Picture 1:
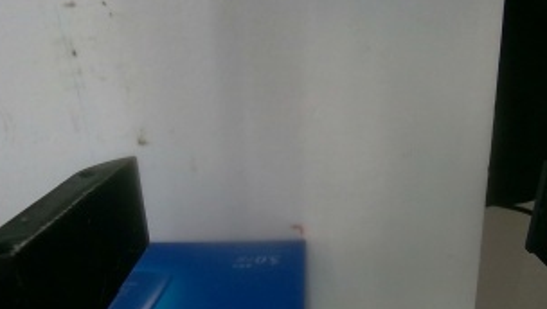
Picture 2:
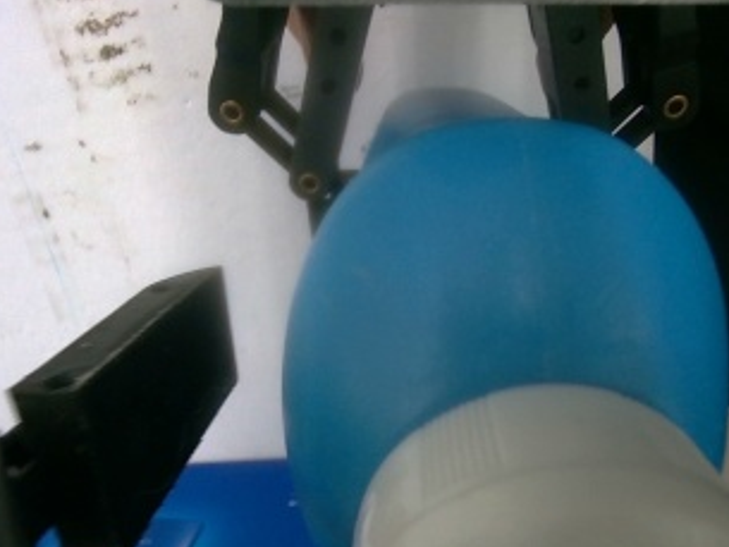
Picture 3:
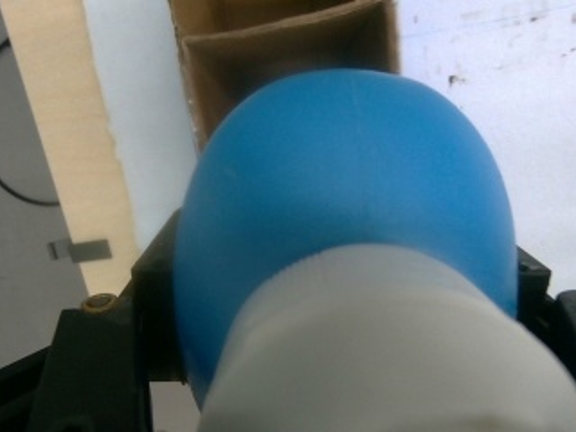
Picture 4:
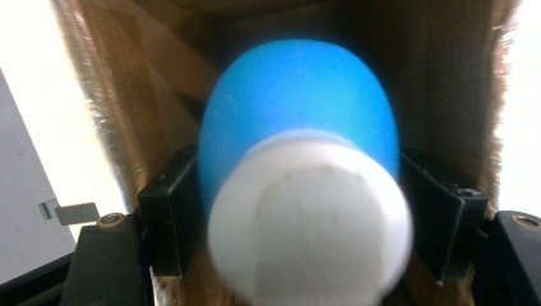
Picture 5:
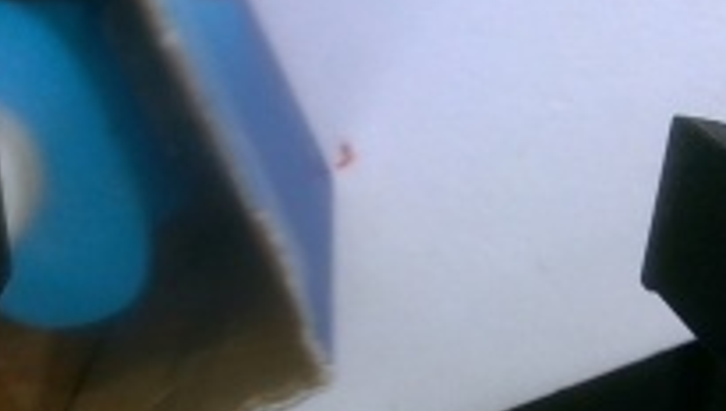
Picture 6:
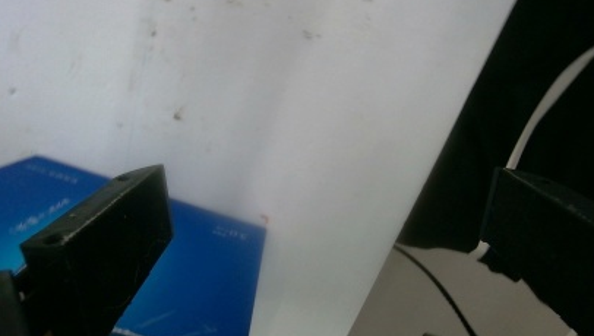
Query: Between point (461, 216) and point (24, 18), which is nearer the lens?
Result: Point (24, 18).
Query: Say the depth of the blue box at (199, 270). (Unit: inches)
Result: ~9.7 in.
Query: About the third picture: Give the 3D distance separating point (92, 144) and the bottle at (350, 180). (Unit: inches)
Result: ~14.3 in.
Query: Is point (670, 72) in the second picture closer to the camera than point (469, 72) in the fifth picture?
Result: Yes.
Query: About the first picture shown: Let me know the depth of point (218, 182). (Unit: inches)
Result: ~11.9 in.
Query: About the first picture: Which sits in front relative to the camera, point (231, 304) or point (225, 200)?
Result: Point (231, 304).
